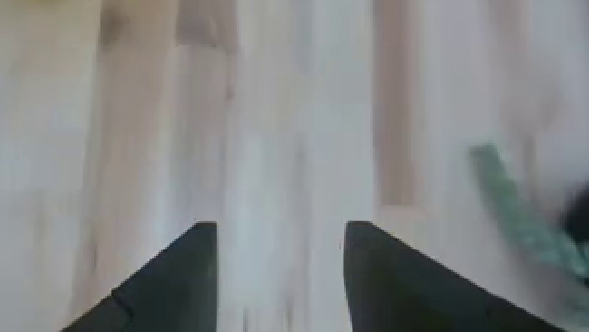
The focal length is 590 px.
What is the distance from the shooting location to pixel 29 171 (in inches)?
11.35

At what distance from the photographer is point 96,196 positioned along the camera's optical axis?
301mm

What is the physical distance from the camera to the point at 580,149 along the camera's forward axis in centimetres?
45.7

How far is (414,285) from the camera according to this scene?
8.2 centimetres

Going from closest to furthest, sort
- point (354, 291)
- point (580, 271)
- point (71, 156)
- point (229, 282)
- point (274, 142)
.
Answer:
1. point (354, 291)
2. point (71, 156)
3. point (229, 282)
4. point (274, 142)
5. point (580, 271)

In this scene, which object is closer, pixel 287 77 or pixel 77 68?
pixel 77 68

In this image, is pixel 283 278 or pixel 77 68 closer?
pixel 77 68

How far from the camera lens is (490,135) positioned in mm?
422

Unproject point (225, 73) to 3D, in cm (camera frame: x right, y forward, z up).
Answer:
(-4.1, 34.4, 5.5)

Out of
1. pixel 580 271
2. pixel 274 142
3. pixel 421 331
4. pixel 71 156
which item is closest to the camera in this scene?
pixel 421 331

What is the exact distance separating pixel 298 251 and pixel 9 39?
197 mm

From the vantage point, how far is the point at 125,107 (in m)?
0.32

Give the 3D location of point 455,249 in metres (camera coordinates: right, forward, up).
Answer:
(0.101, 0.393, -0.053)

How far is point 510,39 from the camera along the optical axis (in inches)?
17.55

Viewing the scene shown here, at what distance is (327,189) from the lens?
36.1cm

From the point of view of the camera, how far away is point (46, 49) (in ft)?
0.99

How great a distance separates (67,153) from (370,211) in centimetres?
18.3

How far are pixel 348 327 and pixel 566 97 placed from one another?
0.815 feet

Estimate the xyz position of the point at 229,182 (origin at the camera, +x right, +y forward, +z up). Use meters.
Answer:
(-0.038, 0.334, -0.009)

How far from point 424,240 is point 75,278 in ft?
0.70

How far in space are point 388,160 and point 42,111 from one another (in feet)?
0.69

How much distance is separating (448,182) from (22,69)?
27.1 centimetres

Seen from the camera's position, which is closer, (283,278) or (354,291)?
(354,291)
